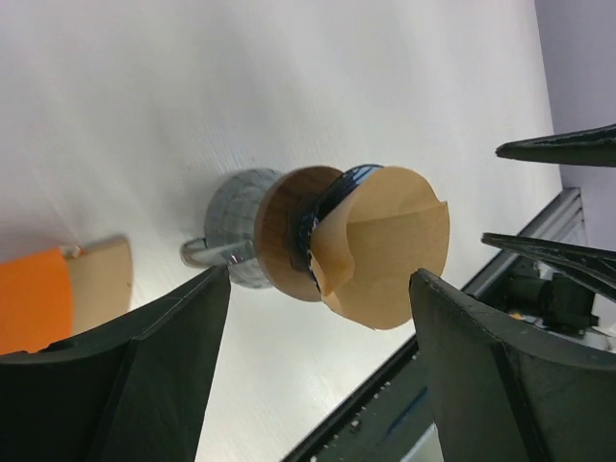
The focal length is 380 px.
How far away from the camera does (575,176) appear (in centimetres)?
75.5

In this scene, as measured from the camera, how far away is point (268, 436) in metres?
0.390

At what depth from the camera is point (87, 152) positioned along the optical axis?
0.916ft

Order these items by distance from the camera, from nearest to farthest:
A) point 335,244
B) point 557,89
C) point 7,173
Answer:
point 335,244, point 7,173, point 557,89

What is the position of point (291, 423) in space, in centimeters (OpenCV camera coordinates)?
(-2.4, 20.9, 40.6)

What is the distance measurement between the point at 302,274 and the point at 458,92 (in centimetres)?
40.9

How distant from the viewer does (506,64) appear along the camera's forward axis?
592 mm

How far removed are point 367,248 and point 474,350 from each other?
0.407 ft

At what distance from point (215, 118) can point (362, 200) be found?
7.53 inches

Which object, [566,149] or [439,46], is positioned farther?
[439,46]

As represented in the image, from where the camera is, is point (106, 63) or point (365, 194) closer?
point (365, 194)

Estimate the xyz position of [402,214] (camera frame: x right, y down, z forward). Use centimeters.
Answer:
(5.2, -1.0, 21.6)

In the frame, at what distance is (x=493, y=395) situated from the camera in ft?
0.249

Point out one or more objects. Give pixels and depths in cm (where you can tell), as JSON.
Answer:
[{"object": "brown ring", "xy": [286, 234]}, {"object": "blue dripper", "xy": [334, 195]}, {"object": "grey mug", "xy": [236, 224], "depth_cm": 29.3}]

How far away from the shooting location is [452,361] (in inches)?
3.89

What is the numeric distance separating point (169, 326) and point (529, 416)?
79 millimetres

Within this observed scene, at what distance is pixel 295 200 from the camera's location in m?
0.262

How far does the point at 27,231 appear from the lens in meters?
0.262
